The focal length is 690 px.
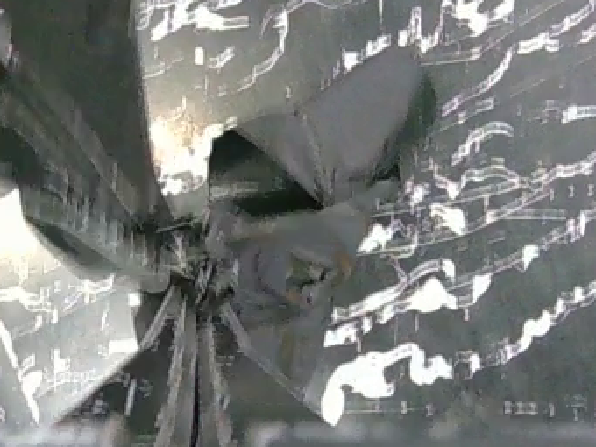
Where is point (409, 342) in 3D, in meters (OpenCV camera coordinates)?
(0.065, 0.071, 0.423)

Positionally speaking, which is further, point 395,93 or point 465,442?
point 395,93

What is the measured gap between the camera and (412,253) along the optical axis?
0.43 m

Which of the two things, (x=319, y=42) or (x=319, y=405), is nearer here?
(x=319, y=405)

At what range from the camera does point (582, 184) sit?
431 mm

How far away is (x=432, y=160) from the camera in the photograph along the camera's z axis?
1.427ft

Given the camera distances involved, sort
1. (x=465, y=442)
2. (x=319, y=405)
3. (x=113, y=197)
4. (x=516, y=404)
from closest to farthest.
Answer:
(x=465, y=442) < (x=319, y=405) < (x=113, y=197) < (x=516, y=404)

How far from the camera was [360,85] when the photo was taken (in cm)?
42.4

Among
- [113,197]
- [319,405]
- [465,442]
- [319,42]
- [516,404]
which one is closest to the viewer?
[465,442]

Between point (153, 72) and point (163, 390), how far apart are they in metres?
0.38

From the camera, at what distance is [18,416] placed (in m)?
0.43

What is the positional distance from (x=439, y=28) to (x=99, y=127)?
37.3 centimetres

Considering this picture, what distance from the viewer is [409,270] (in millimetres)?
428

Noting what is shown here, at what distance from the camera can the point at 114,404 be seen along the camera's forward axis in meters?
0.08

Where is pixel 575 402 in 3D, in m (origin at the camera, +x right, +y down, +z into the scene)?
(0.158, 0.102, 0.417)

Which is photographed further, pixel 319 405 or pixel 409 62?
pixel 409 62

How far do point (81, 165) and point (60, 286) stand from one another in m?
0.34

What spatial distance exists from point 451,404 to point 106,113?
1.167ft

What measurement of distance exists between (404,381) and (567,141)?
17.4 cm

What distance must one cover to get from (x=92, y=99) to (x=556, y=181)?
0.38 meters

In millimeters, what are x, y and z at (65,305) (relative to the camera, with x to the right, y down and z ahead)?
(-150, 53, 430)

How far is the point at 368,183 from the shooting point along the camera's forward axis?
420 millimetres

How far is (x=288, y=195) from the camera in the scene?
412 mm
